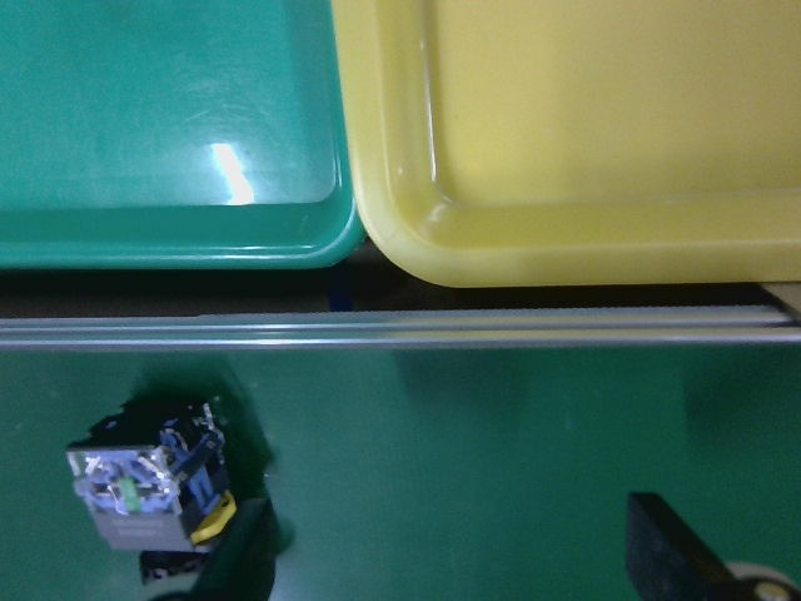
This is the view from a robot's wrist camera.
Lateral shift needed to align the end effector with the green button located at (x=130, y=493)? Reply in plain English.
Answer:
From here, 107 millimetres to the left.
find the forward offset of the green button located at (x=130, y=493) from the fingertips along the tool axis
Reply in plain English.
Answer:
40 millimetres forward.
